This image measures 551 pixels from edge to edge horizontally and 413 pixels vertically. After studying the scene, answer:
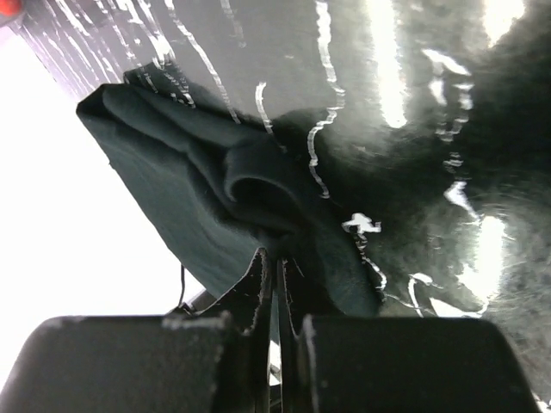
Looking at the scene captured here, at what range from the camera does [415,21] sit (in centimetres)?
6.7

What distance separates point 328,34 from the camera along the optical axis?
0.278 feet

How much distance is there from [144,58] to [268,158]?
0.371ft

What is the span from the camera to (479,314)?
112 mm

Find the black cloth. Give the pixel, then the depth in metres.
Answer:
[185,176], 0.179 metres

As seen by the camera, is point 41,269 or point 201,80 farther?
point 41,269

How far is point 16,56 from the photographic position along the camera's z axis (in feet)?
1.839

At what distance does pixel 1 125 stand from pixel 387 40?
0.726 m

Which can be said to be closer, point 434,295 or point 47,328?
point 47,328

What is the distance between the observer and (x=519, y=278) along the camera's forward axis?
3.52 inches

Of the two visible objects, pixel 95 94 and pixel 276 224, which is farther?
pixel 95 94

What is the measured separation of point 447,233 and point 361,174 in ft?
0.105

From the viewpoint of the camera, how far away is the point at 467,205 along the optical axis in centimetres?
8.6

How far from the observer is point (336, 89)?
9.5 cm

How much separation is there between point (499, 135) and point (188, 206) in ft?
0.553

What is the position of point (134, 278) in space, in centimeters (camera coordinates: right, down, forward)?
(-36.5, 17.2, 84.9)

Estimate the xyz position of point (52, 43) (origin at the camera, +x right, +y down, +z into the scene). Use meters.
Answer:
(-0.255, -0.188, 0.375)

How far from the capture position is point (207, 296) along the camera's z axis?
605 millimetres
